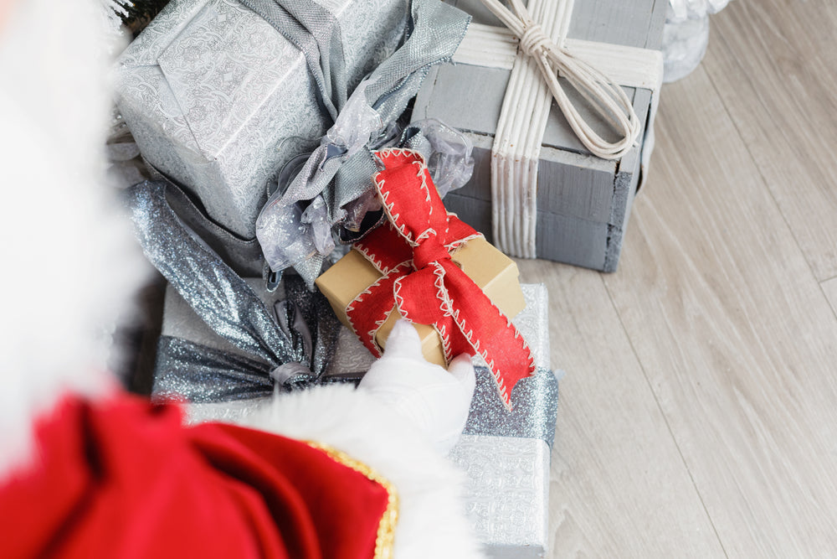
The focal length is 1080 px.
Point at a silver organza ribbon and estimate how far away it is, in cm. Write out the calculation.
Pixel: (228, 315)
Endpoints: (127, 191), (295, 385)
Size in the image = √((295 - 127)² + (385 - 191)²) = 257 px
True size ≈ 20.5 cm
Distance from the camera = focal length · true size / size in the image = 1080 · 20.5 / 257 = 86.1 cm
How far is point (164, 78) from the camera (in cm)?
76.4
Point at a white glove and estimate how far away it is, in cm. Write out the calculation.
Pixel: (422, 387)
Endpoints: (387, 339), (464, 427)
Size in the image = √((464 - 387)² + (427 - 339)²) = 117 px
True size ≈ 8.4 cm
Distance from the camera = focal length · true size / size in the image = 1080 · 8.4 / 117 = 77.5 cm
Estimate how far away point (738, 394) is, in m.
0.973
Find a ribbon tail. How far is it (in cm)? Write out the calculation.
Pixel: (489, 333)
Endpoints: (445, 262), (519, 380)
Size in the image = √((519 - 445)² + (380 - 262)²) = 139 px
True size ≈ 10.5 cm
Distance from the camera = focal length · true size / size in the image = 1080 · 10.5 / 139 = 81.6 cm
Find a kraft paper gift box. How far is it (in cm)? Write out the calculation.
Pixel: (469, 262)
Endpoints: (324, 294), (516, 282)
Size in the image = √((516 - 324)² + (294 - 282)²) = 192 px
True size ≈ 15.1 cm
Distance from the camera = focal length · true size / size in the image = 1080 · 15.1 / 192 = 84.9 cm
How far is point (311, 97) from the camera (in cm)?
82.1
